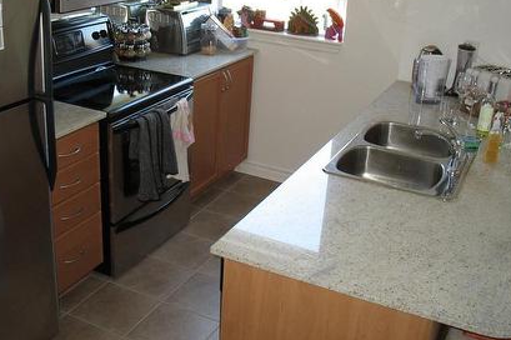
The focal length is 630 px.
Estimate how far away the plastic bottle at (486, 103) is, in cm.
276.2
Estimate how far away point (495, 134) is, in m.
2.545
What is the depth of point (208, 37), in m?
4.051
